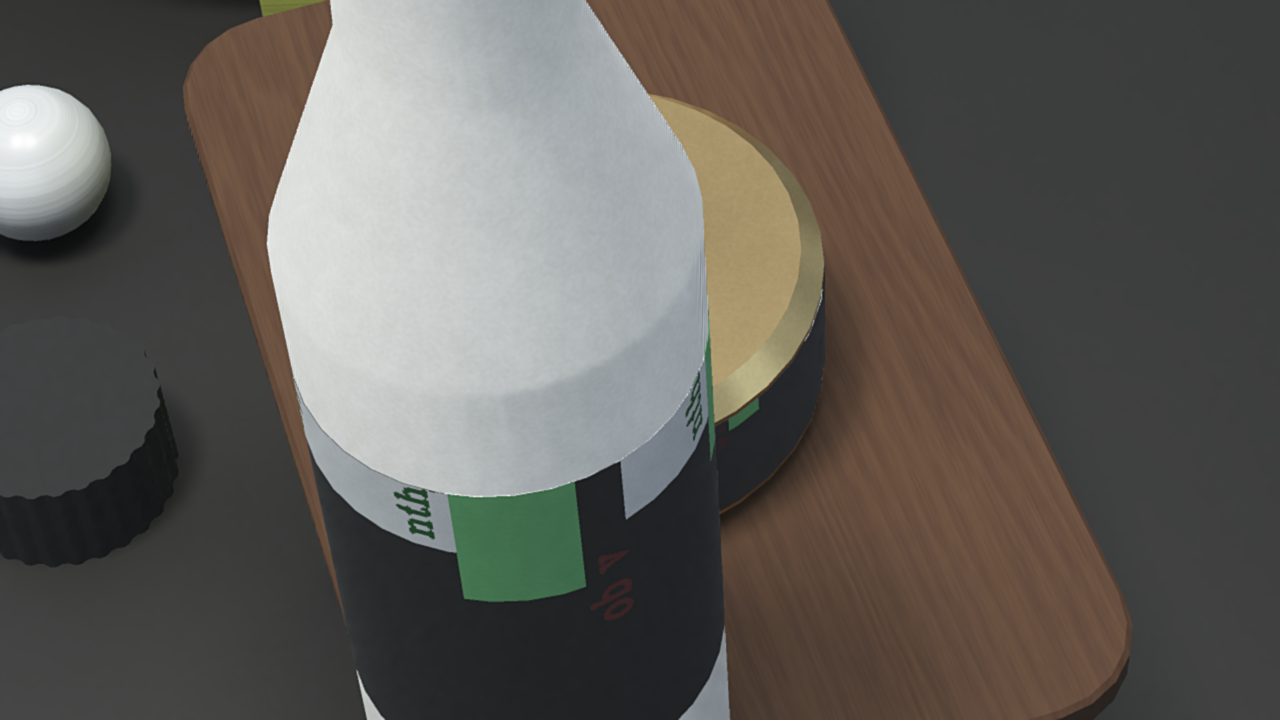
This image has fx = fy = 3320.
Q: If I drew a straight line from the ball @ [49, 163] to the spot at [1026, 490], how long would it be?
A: 13.0 inches.
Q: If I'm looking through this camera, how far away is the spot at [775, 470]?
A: 23.3 inches.
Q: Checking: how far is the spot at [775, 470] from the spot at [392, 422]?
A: 6.2 inches.
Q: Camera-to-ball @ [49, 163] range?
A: 32.8 inches.
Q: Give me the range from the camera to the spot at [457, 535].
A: 18.3 inches.
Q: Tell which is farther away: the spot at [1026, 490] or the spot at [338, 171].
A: The spot at [1026, 490].
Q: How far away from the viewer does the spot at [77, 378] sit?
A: 31.3 inches.
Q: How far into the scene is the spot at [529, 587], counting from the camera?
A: 18.6 inches.
